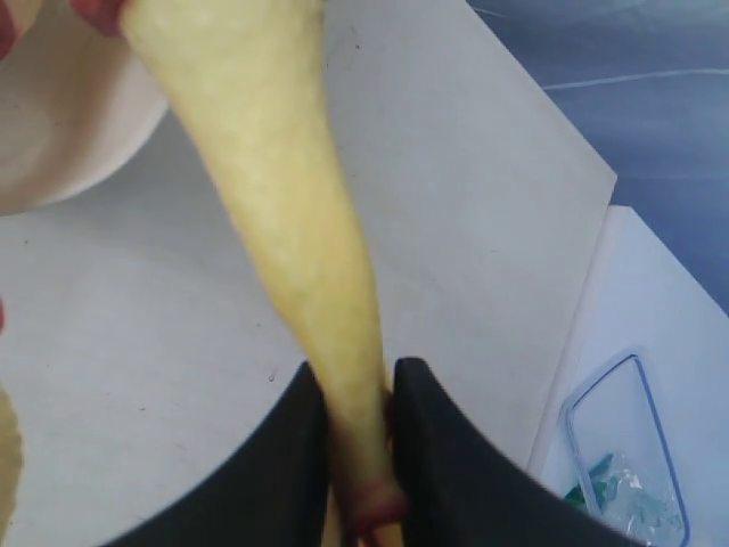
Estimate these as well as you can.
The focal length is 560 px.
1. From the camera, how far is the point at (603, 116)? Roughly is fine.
around 71 cm
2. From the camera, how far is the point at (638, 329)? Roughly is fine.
around 64 cm
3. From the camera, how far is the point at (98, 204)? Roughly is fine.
around 29 cm
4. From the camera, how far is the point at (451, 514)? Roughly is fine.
around 6 cm
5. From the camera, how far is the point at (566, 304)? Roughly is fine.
around 56 cm
